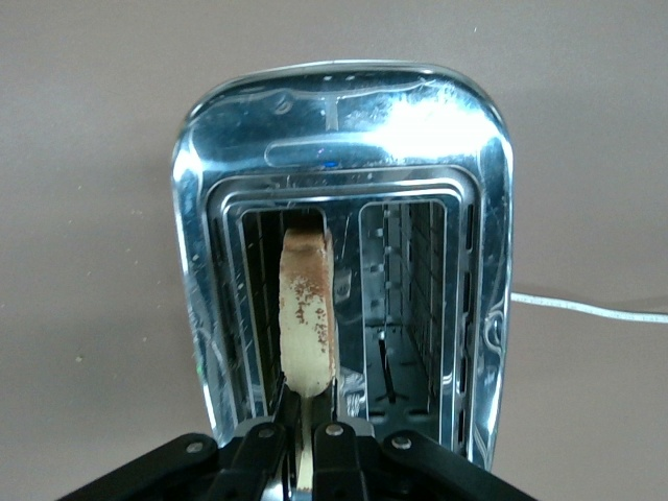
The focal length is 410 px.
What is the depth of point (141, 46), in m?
0.319
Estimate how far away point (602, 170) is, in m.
0.341
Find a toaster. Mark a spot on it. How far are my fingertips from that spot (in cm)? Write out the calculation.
Where the fingertips would meet: at (309, 399), depth ~ 16.4 cm
Toaster: at (388, 153), depth ~ 16.2 cm
Ahead = object depth - fingertip depth = 16.2 - 16.4 = -0.2 cm
Right of the fingertips ~ 3.2 cm
Down from the fingertips ~ -9.9 cm
Total distance = sqrt(ahead**2 + right**2 + down**2) = sqrt((-0.2)**2 + 3.2**2 + (-9.9)**2) = 10.4 cm
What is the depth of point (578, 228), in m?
0.355
